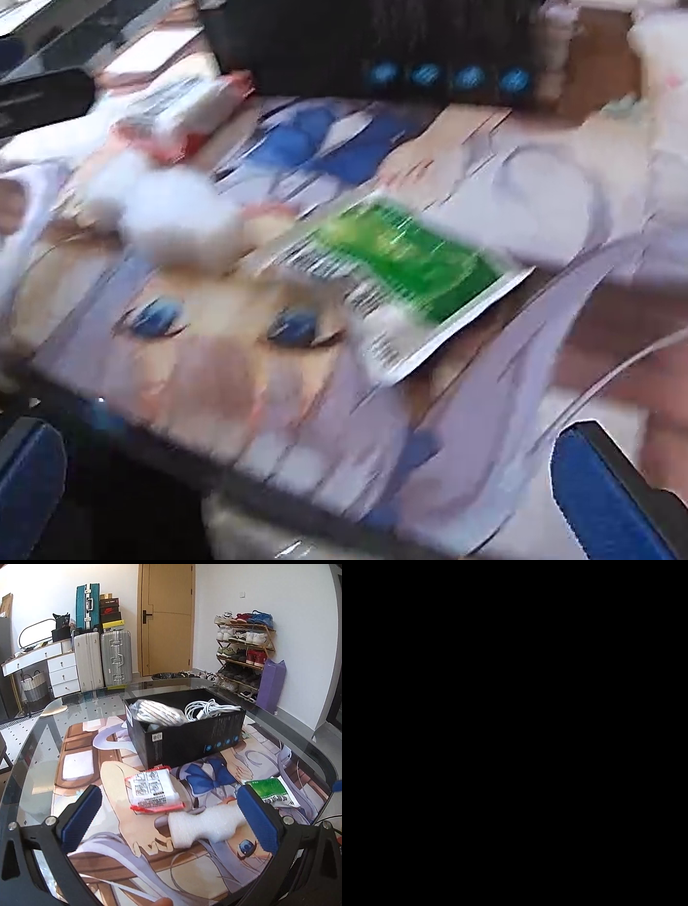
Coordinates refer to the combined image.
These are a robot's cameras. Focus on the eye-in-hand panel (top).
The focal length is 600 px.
- Pick the nearer of the surface at column 684, row 72 and the surface at column 55, row 6.
(1) the surface at column 684, row 72 (2) the surface at column 55, row 6
- 1
- farther from camera: the surface at column 508, row 51 than the surface at column 678, row 266?
(1) No (2) Yes
- 2
- How far off is the surface at column 306, row 270 from whoever took this picture?
(1) 12.1cm (2) 36.2cm (3) 20.9cm (4) 7.0cm
- 3
- In this picture, how far from the camera is the surface at column 131, row 65?
(1) 40.3cm (2) 20.2cm
- 1
- Can you tell how far the surface at column 388, row 72 is from the camera?
(1) 28.5cm (2) 57.4cm
- 1
